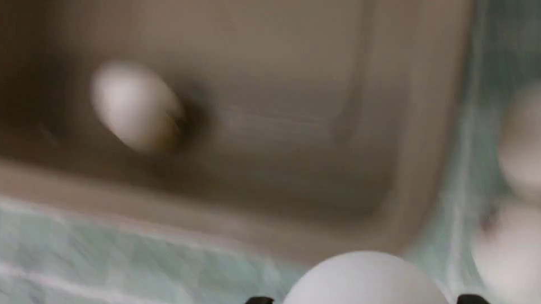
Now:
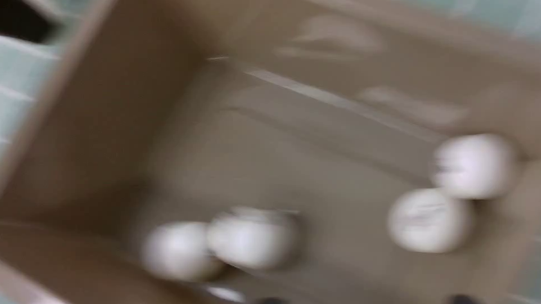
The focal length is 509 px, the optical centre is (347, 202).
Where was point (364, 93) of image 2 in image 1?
out of view
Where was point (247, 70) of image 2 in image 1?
out of view
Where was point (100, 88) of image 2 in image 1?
out of view
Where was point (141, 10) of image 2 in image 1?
out of view
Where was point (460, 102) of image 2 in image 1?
out of view
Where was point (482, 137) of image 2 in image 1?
out of view
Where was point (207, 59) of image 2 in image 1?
out of view
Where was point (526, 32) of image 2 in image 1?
out of view
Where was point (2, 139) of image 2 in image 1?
out of view
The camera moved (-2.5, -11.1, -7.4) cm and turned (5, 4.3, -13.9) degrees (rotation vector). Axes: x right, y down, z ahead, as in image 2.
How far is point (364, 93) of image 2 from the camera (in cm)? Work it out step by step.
Same point in image 1: out of view, so can't triangulate
Depth: about 35.2 cm
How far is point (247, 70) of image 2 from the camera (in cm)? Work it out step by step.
Same point in image 1: out of view, so can't triangulate
Depth: about 39.1 cm
